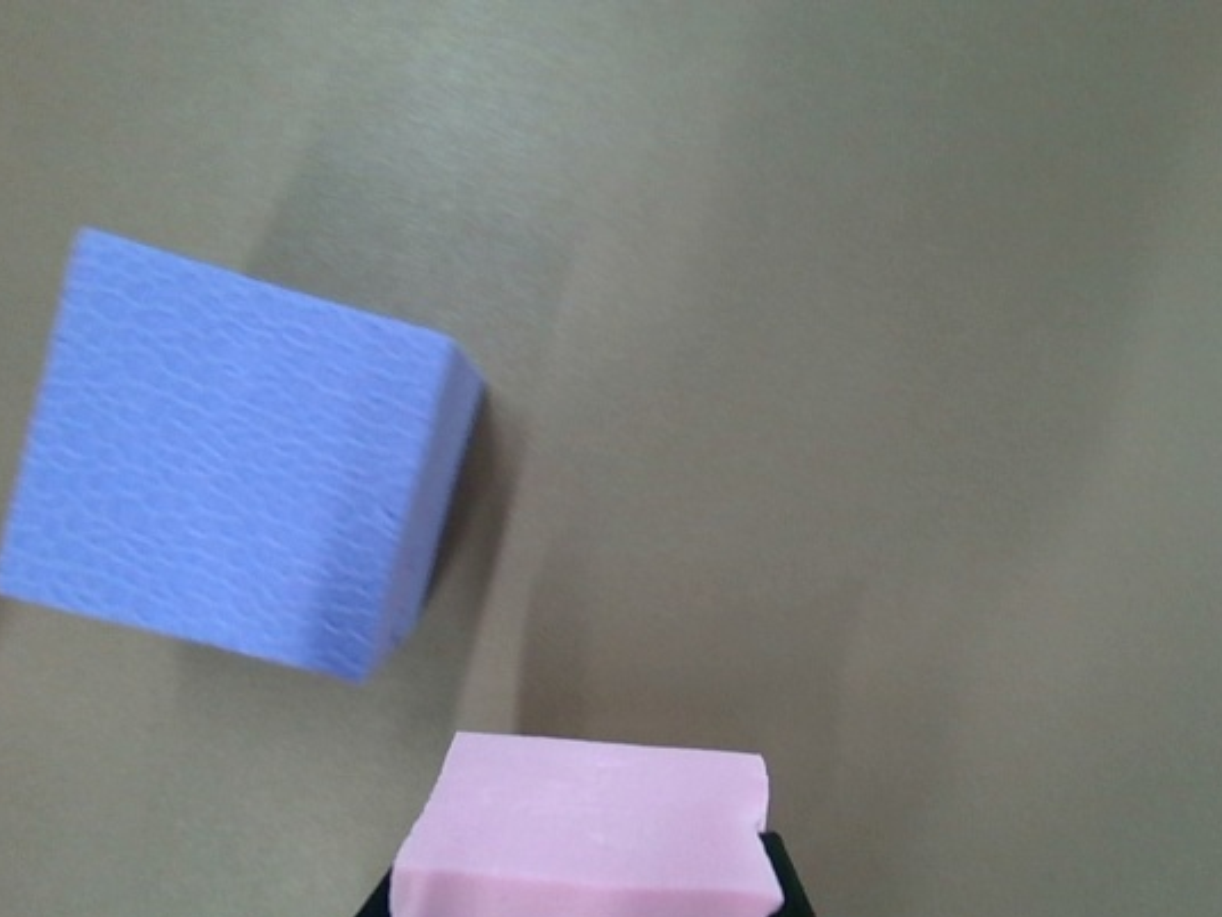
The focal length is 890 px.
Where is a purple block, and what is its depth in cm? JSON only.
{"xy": [245, 450], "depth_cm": 14.2}
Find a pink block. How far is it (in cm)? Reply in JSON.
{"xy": [584, 895], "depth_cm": 12.2}
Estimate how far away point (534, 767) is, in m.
0.159
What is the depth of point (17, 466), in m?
0.195
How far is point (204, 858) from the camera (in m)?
0.207
